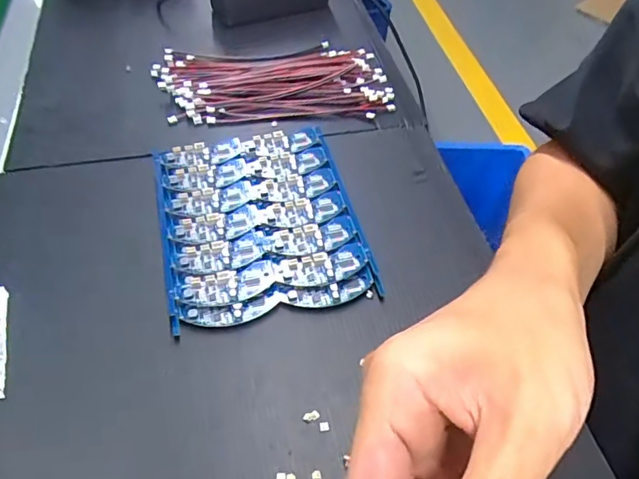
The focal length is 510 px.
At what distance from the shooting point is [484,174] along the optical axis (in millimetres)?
1158

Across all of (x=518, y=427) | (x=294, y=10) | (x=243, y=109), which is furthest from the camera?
(x=294, y=10)

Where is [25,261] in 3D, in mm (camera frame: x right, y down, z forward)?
(-205, 16, 356)

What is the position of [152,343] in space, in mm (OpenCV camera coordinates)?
(-106, 66, 324)

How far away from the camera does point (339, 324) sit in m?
0.332

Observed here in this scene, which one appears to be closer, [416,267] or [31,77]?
[416,267]

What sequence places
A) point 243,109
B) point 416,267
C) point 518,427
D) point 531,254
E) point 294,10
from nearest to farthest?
point 518,427, point 531,254, point 416,267, point 243,109, point 294,10

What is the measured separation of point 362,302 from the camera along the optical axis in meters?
0.344

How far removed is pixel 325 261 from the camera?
0.346m

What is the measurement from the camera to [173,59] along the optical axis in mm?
499

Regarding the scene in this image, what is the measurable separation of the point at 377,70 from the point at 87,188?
284mm

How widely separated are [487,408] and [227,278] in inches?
8.24

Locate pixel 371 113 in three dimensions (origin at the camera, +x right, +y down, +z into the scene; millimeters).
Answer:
(48, -115, 467)

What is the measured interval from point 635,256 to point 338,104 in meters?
0.288

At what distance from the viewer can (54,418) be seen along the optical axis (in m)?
0.291

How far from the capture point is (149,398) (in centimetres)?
30.2

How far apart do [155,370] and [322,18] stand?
18.11 inches

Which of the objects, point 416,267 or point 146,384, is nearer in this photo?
point 146,384

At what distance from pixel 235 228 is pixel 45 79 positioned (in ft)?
0.855

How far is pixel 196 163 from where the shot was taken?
401 mm

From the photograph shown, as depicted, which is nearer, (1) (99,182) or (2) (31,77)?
(1) (99,182)

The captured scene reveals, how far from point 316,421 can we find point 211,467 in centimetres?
6.2

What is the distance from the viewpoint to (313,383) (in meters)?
0.307
